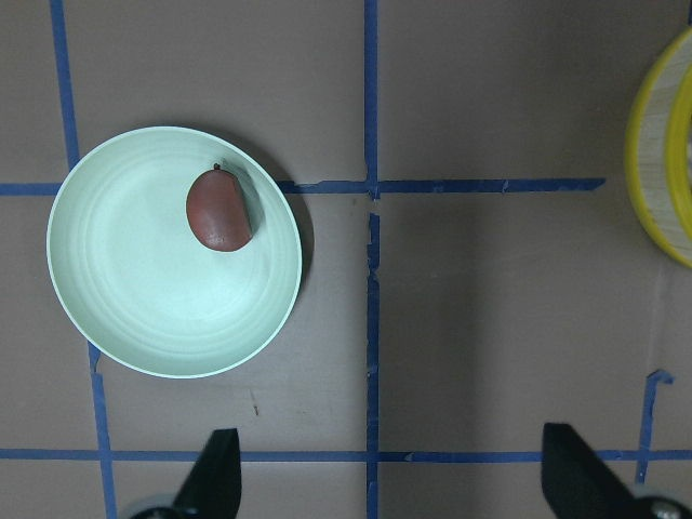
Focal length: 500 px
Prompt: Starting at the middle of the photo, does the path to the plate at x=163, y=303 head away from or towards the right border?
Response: away from

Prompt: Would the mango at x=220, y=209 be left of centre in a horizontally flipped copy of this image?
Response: no

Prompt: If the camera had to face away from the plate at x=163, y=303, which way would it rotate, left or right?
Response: right

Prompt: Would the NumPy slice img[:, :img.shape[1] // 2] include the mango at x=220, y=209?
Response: yes

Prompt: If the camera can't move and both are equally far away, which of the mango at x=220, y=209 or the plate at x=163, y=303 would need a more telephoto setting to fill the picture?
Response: the mango

